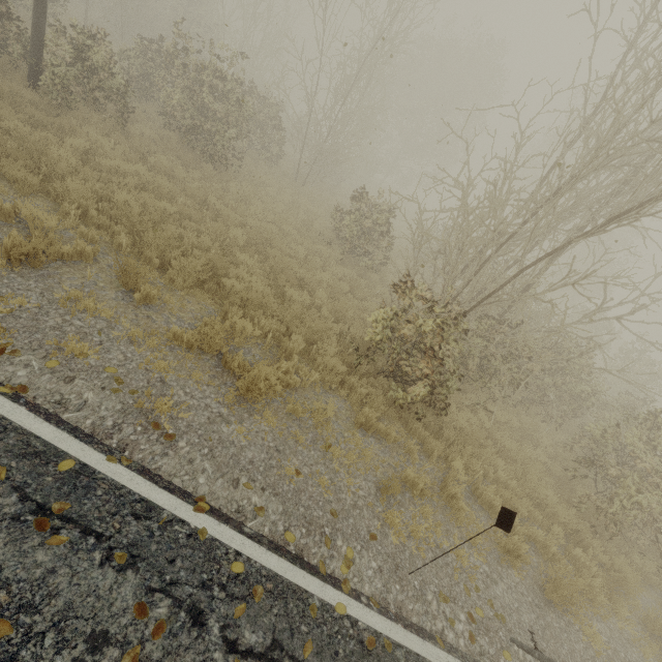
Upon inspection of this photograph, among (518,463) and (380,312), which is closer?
(380,312)

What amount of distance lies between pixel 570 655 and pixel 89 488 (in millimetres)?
7198

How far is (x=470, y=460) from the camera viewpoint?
23.8ft

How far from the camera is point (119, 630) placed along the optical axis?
107 inches

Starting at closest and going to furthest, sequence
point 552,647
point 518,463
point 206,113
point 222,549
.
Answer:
point 222,549 → point 552,647 → point 518,463 → point 206,113

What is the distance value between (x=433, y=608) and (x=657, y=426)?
27.3 ft

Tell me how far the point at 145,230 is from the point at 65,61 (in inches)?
284

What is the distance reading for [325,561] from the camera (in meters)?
4.16

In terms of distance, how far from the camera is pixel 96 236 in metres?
6.28

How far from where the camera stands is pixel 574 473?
9023 millimetres

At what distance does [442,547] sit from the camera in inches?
209

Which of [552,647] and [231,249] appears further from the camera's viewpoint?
[231,249]

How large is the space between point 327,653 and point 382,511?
210cm

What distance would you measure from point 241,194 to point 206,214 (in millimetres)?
3187

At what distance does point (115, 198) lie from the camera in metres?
7.14

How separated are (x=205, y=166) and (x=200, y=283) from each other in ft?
22.2

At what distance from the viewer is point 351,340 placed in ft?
26.4

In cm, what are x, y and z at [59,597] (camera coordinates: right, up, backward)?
(-219, -215, -267)

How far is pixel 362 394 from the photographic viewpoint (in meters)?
6.99

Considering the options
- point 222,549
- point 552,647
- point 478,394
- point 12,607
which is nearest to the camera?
point 12,607

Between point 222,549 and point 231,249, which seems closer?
point 222,549
